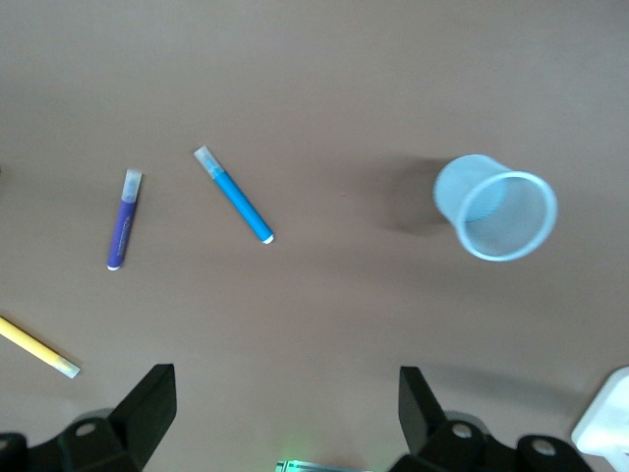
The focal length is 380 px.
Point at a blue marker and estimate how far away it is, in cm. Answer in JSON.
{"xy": [203, 156], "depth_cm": 42.2}
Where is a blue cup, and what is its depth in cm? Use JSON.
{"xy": [498, 206], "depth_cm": 44.0}
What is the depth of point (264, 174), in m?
0.43
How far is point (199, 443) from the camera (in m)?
0.61
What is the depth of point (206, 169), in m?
0.43
